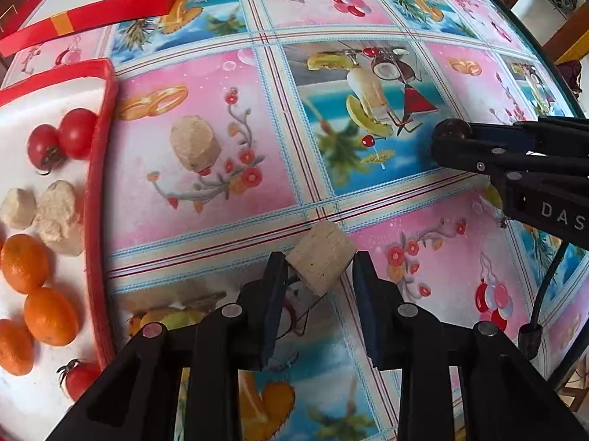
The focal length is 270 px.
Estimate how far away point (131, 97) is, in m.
0.15
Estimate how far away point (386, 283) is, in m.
0.10
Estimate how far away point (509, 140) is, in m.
0.14
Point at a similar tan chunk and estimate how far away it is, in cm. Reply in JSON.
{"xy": [197, 142], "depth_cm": 12.9}
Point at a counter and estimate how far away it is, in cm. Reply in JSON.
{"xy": [375, 12], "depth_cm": 23.3}
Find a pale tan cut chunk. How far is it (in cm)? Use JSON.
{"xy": [320, 259], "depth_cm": 11.0}
